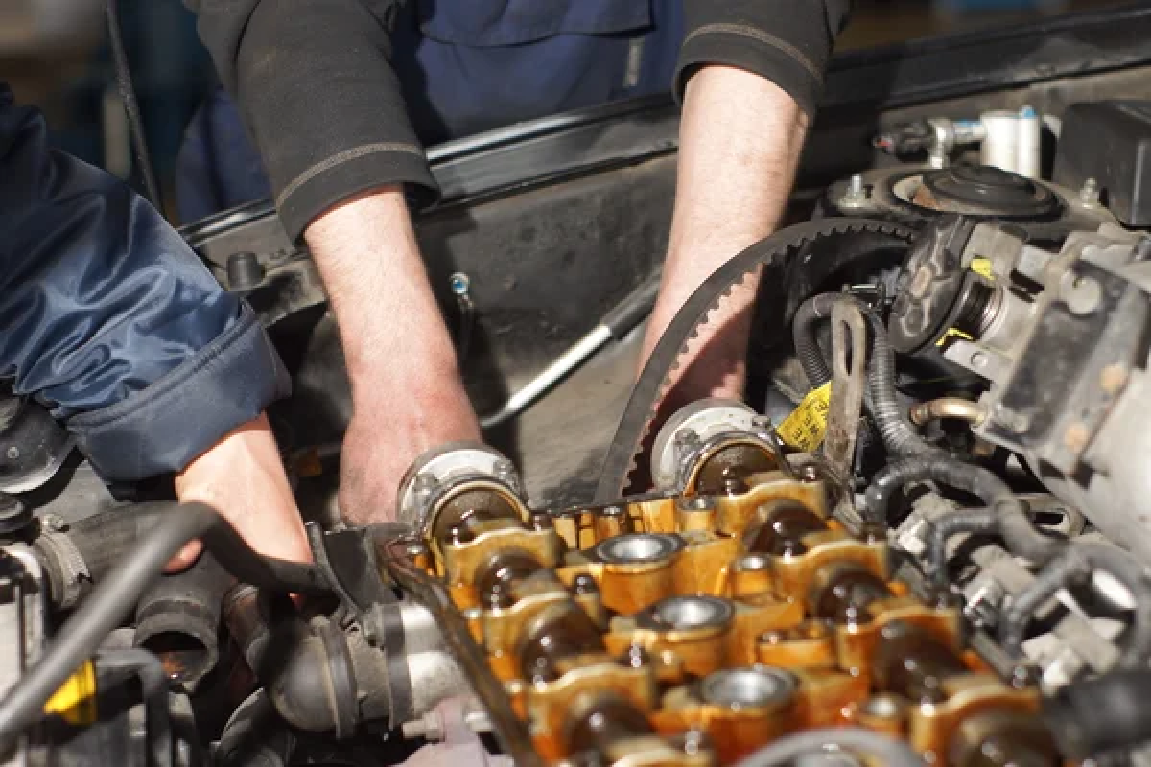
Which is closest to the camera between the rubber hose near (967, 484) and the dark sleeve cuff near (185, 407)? It's the rubber hose.
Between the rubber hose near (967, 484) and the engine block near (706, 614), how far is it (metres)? Roughly 0.175 m in a straight line.
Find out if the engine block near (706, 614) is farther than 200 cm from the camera no
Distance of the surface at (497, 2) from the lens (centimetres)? The depth is 179.5 cm.
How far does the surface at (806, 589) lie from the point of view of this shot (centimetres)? It's about 108.6 cm away.
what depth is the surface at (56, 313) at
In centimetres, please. 133.9 cm from the camera.
